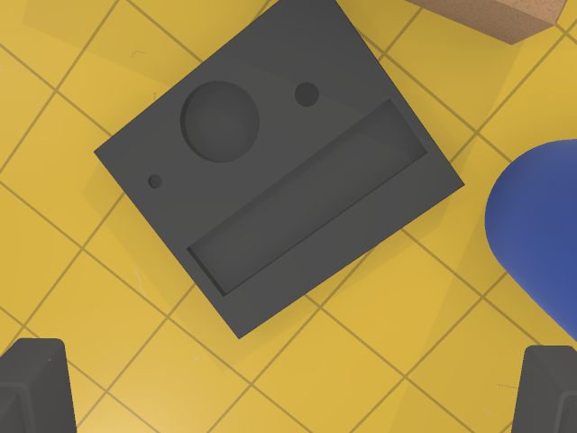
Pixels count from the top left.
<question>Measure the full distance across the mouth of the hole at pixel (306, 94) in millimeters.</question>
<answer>11</answer>
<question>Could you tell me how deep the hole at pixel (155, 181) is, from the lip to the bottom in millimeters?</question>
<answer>3</answer>
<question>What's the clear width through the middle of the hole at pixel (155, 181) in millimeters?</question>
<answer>7</answer>
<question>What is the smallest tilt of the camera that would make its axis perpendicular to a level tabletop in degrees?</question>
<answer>11</answer>
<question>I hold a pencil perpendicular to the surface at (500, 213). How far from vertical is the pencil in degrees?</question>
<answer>87</answer>
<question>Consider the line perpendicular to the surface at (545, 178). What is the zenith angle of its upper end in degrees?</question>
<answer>88</answer>
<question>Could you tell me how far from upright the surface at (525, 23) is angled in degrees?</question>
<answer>0</answer>
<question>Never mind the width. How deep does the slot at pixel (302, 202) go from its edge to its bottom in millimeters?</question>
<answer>5</answer>
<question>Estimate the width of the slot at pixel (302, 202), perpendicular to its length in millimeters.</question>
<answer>29</answer>
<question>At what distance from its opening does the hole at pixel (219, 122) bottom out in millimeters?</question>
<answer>8</answer>
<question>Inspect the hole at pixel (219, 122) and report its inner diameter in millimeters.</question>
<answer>36</answer>
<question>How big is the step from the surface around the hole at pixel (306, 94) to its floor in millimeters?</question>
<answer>7</answer>
